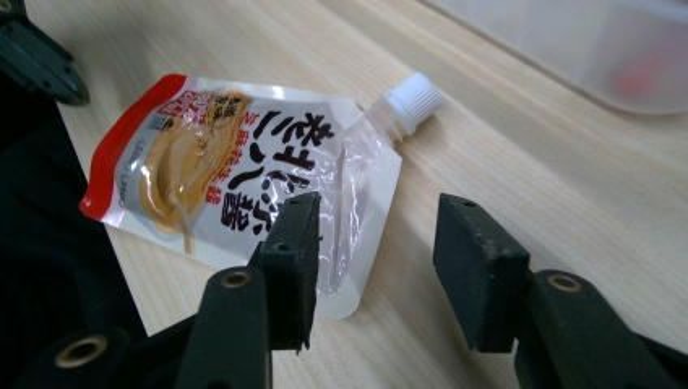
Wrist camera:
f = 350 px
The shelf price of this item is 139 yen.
What's the distance to the spot at pixel x=322, y=339 from the camera position? Round it.
=> 13 cm
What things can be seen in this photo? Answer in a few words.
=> A spouted pouch, a clear plastic container, a wooden-looking table and black gripper fingers.
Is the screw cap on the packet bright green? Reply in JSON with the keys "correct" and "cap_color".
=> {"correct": false, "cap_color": "white"}
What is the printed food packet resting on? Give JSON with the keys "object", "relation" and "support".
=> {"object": "food packet", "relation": "on", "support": "table"}
Tell me if the pouch at x=244, y=170 is beyond 9 cm from the camera.
=> yes
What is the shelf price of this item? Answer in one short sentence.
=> The shelf price is 139 yen.
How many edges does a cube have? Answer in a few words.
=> Twelve edges.
